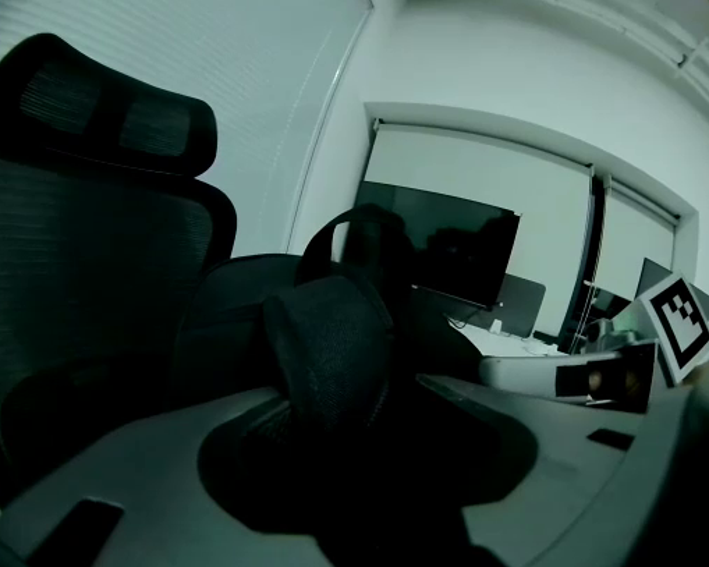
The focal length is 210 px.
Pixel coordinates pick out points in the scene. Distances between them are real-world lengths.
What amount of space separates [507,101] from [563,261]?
3.033ft

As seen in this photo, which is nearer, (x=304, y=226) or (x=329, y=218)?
(x=304, y=226)

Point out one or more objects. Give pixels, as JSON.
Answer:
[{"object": "padded black shoulder strap", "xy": [328, 353]}]

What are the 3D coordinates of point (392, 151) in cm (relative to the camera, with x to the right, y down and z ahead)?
(22.1, -80.9, 113.8)

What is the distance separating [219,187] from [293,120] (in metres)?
0.410

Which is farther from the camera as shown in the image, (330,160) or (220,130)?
(330,160)

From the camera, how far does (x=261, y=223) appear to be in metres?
0.756

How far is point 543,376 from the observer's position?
0.095 meters

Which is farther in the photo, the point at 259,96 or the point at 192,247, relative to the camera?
the point at 259,96

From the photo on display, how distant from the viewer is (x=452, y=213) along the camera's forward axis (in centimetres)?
72.2

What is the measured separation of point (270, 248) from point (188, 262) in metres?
0.513

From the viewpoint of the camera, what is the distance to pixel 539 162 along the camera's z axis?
824mm

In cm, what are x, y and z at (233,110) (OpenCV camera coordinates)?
(-38.0, -52.1, 48.6)

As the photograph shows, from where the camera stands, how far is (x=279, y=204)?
2.633 feet

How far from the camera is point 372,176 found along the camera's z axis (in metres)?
1.192

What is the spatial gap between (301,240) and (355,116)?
78.2 centimetres

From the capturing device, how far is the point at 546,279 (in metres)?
0.869

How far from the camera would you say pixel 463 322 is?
0.857m
